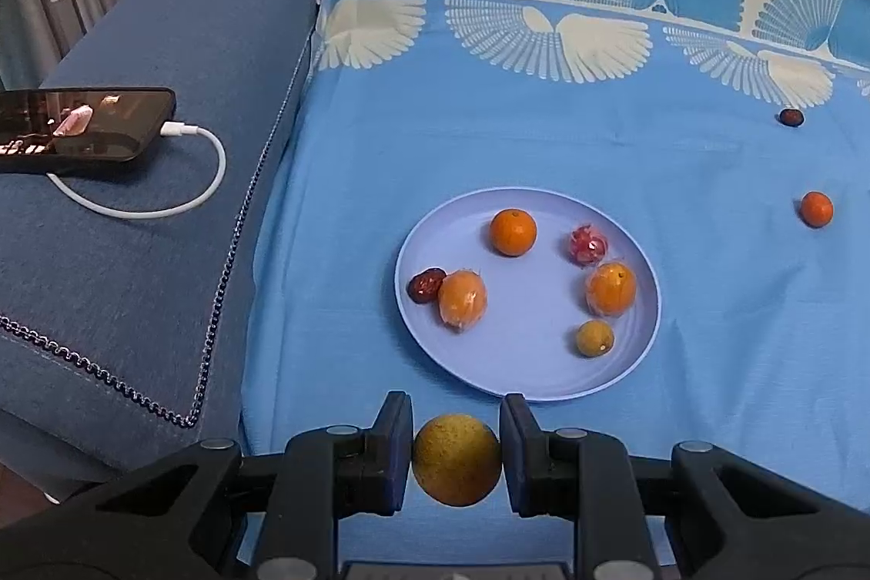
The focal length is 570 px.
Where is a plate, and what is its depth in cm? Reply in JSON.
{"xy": [528, 370], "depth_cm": 39.5}
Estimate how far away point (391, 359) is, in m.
0.40
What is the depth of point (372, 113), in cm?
57.9
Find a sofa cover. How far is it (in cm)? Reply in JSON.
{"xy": [746, 308], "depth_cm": 43.6}
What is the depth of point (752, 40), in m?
0.73
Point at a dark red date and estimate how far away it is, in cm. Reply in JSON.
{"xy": [426, 286], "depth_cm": 41.3}
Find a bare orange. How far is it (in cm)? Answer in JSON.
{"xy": [513, 233], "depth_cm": 44.9}
